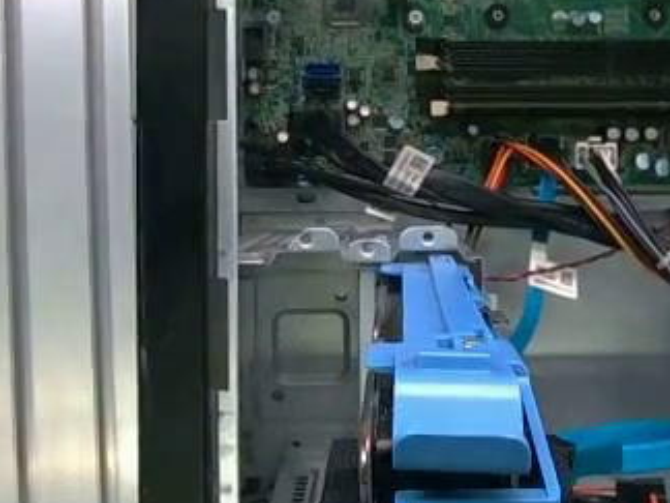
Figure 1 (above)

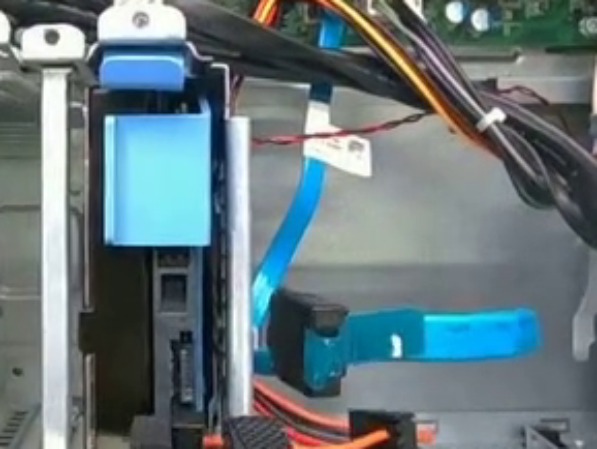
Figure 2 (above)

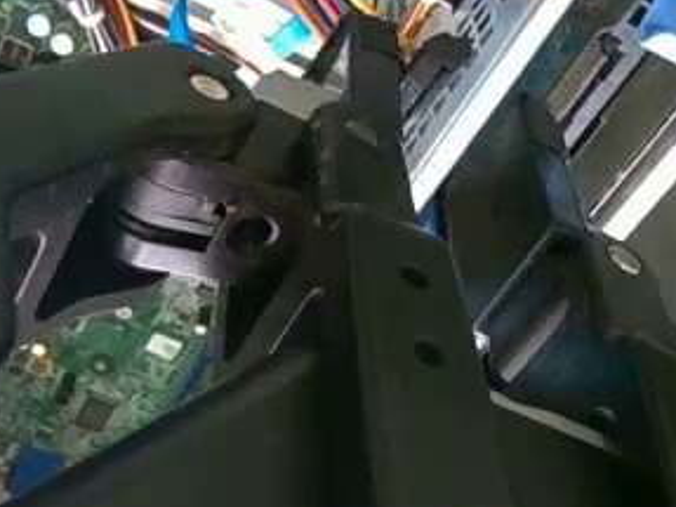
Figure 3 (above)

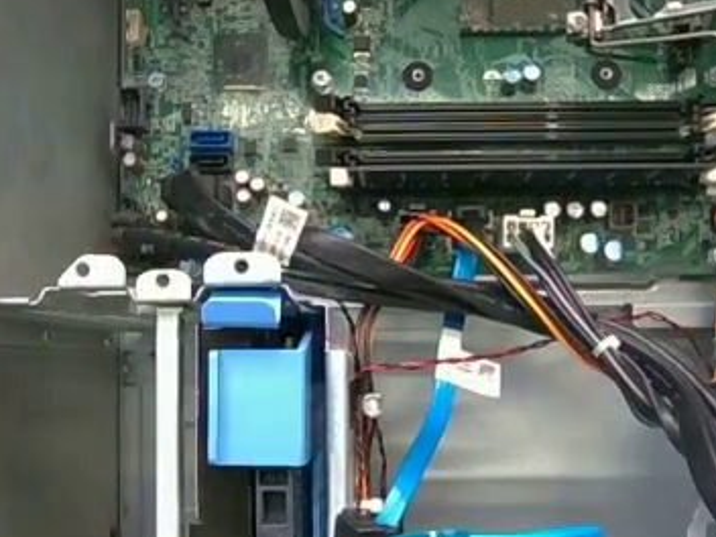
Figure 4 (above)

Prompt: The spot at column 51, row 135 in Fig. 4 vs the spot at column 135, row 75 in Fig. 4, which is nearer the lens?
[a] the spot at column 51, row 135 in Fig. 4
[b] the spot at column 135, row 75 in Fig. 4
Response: a

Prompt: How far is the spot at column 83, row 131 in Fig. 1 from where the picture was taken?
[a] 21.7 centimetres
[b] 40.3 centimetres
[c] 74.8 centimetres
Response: b

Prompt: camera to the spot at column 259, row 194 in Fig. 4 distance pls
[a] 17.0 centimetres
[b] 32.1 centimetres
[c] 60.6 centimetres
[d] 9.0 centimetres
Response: b

